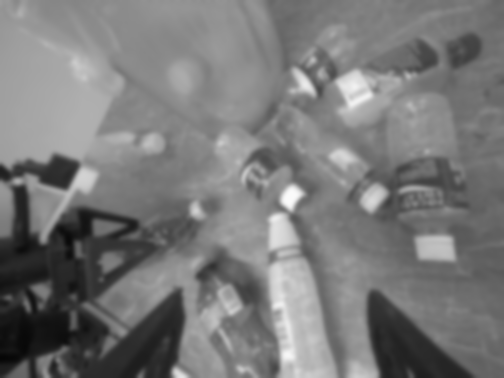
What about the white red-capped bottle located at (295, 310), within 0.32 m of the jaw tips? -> Yep.
